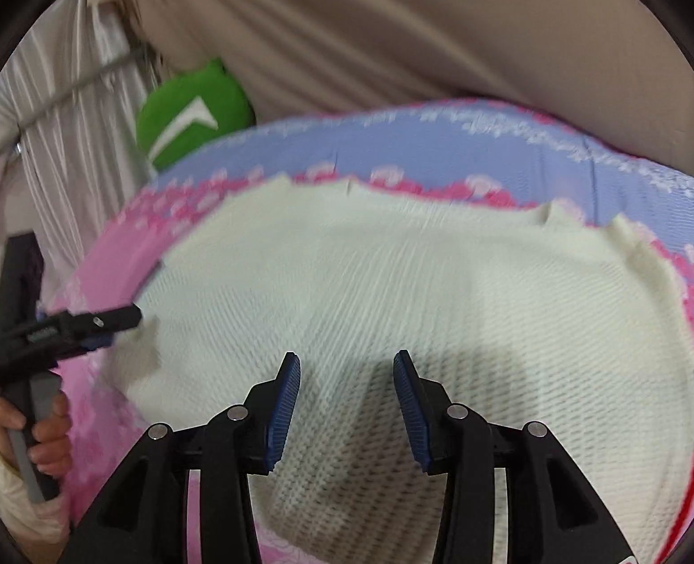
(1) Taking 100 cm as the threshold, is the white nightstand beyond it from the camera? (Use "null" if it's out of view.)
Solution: null
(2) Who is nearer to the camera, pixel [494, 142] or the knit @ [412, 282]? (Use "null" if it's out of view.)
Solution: the knit @ [412, 282]
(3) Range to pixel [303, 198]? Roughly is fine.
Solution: around 24 cm
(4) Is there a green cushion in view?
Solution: yes
